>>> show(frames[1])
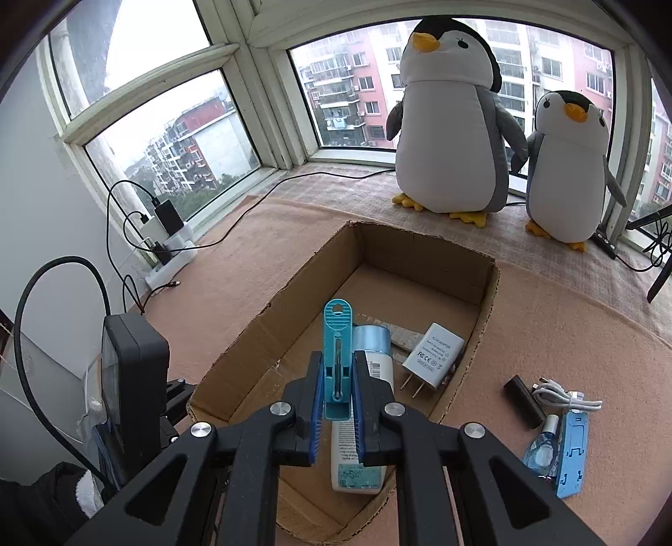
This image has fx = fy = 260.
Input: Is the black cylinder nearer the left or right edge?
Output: right
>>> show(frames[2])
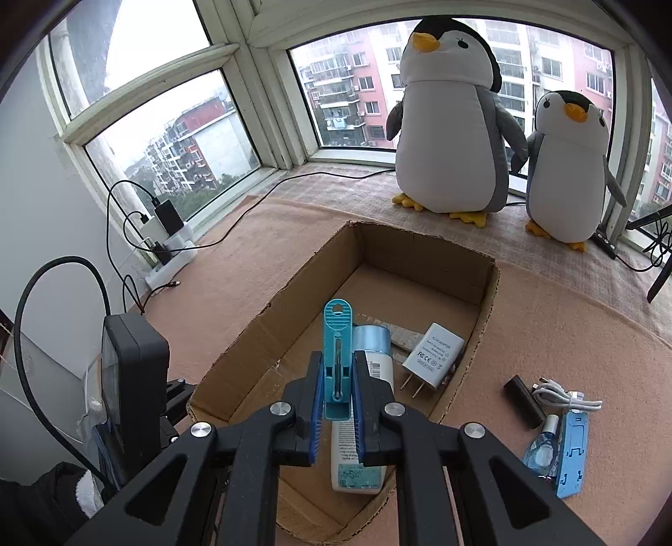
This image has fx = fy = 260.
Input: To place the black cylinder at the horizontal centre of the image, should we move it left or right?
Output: left
